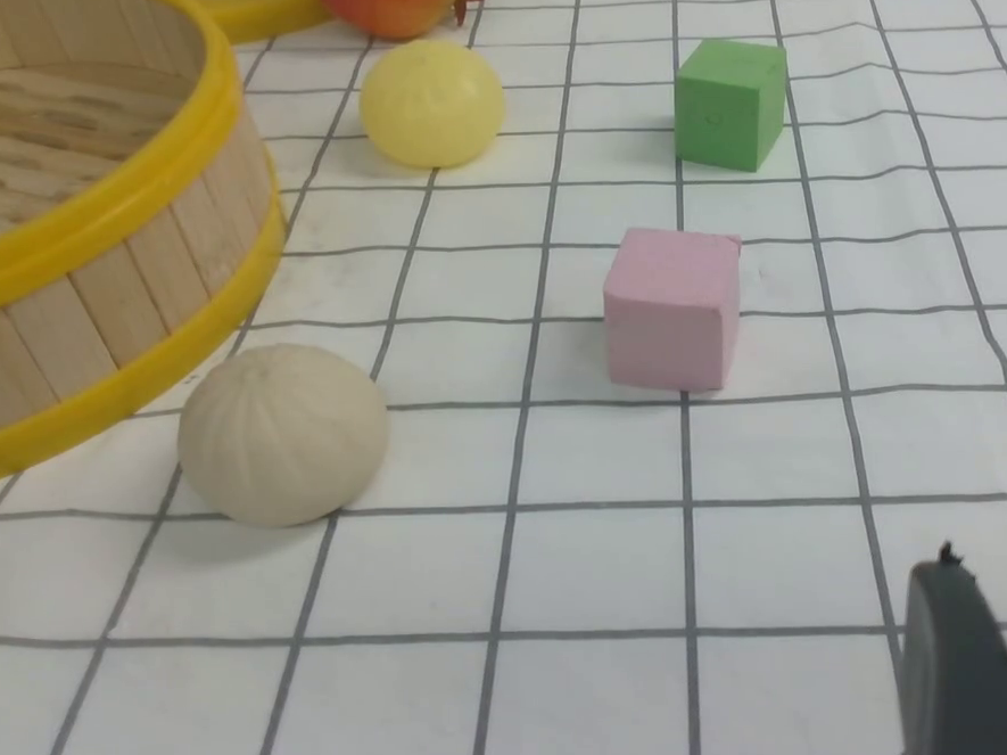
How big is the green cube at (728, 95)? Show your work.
Real size ≈ 4.7 cm
Edge pixels: (722, 166), (734, 41)
Size in the image = √((734 - 722)² + (166 - 41)²) = 126 px
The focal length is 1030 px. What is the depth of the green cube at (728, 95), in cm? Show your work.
Depth = focal length · real size / size in the image = 1030 · 4.7 / 126 = 38.4 cm
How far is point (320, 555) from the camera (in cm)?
26.8
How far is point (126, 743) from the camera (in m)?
0.233
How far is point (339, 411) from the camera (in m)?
0.265
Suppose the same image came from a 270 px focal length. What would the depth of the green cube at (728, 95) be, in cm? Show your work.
Depth = focal length · real size / size in the image = 270 · 4.7 / 126 = 10.1 cm
